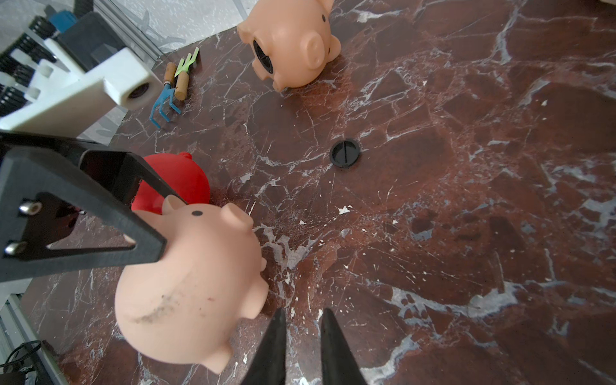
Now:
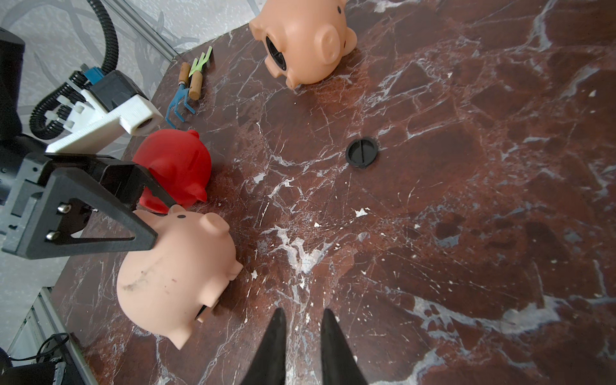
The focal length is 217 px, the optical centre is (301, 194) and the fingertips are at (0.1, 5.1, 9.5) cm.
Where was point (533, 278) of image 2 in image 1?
[495, 266]
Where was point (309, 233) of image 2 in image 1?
[294, 230]
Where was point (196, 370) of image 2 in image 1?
[180, 370]
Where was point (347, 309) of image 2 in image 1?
[330, 301]
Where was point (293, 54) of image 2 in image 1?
[280, 58]
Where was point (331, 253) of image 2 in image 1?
[315, 249]
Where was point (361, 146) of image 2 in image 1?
[344, 148]
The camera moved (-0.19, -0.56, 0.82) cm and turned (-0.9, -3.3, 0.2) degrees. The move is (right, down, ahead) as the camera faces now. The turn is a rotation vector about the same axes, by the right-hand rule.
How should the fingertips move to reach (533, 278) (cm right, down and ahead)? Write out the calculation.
Same point in image 1: (495, 266)
Lens distortion: small
With the camera's turn undone = (495, 266) rotated by (0.9, 3.3, -0.2) degrees = (518, 265)
Disparity in x = 518 - 533 = -15 px
Pixels from centre = 518 - 301 = 217 px
Depth = (focal length × move right - pixels from centre × move ahead) / disparity = (217 × (-0.19) - 217 × 0.82) / (-15) = (-41.23 - 177.94) / (-15) = -219.17 / (-15) = 14.6 cm
Right of the camera ≈ 15.7 cm
Down from the camera ≈ 5.3 cm
Offset = (right, down, depth) - fingertips = (15.7, 5.3, 14.6) - (0.1, 5.1, 9.5) = (15.6, 0.2, 5.1) cm
Between the fingers? no
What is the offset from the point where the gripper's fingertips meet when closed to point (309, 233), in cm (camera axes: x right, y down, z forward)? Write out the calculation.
Same point in image 1: (294, 230)
Lens distortion: small
With the camera's turn undone = (294, 230) rotated by (0.9, 3.3, -0.2) degrees = (307, 227)
Disparity in y = 227 - 233 = -6 px, too small to triangulate
Depth ≈ 24.5 cm
Right of the camera ≈ 0.9 cm
Down from the camera ≈ 4.1 cm
Offset = (right, down, depth) - fingertips = (0.9, 4.1, 24.5) - (0.1, 5.1, 9.5) = (0.8, -1.0, 15.0) cm
Between the fingers? no
